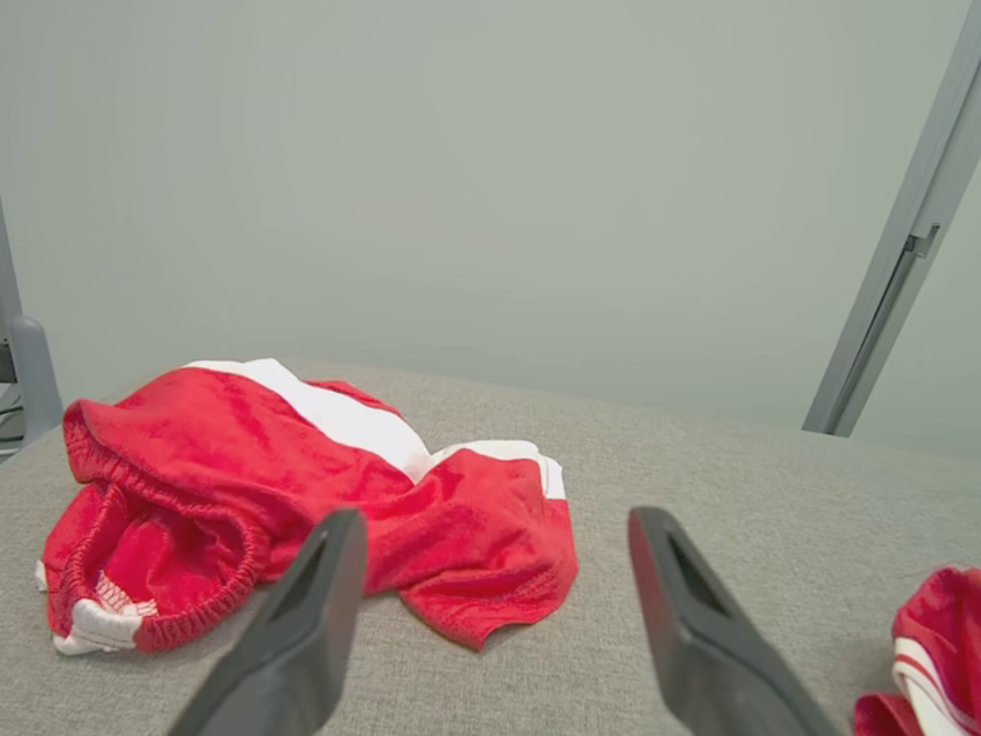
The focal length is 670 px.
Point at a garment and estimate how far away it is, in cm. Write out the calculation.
Pixel: (239, 449)
Endpoints: (70, 507), (566, 502)
Size in pixels = √((566 − 70)² + (507 − 502)²) = 496 px
Actual size ≈ 21.6 cm
Depth = focal length × actual size ÷ size in pixels = 670 × 21.6 ÷ 496 = 29.2 cm
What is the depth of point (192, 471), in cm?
25.6
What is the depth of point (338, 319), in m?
0.781
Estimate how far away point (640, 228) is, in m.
0.714
